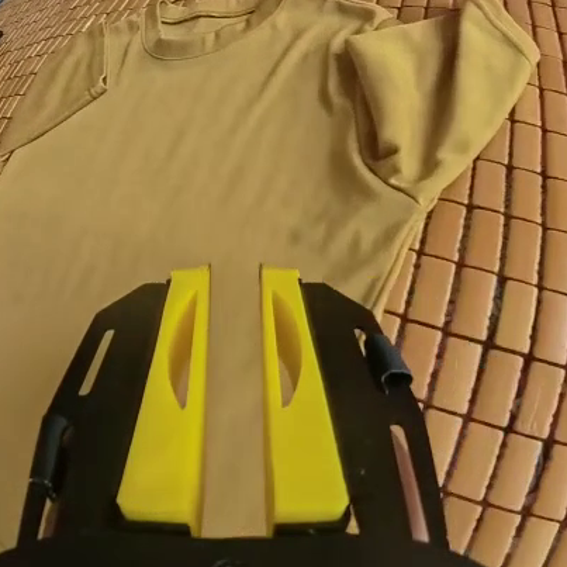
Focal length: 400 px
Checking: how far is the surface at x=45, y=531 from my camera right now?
5 cm

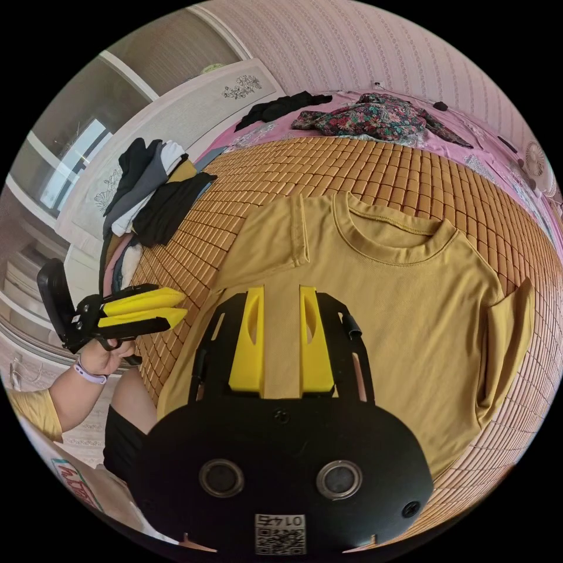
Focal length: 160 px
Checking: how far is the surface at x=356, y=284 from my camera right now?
18 cm

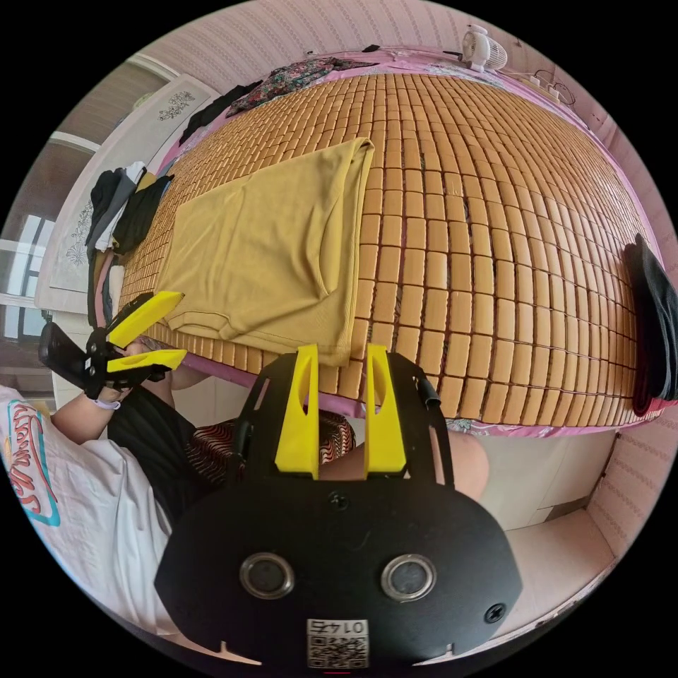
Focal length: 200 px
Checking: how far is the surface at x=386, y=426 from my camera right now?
7 cm

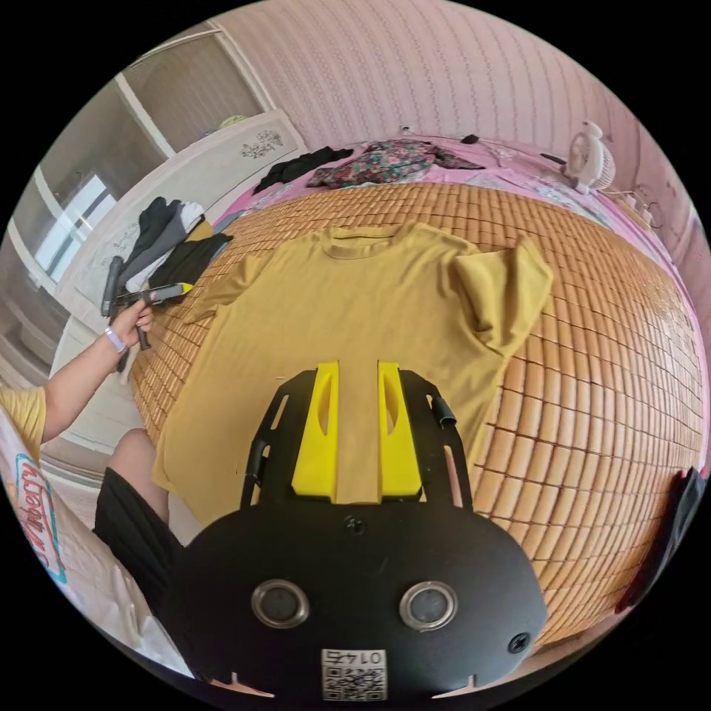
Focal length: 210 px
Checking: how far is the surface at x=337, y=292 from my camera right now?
28 cm

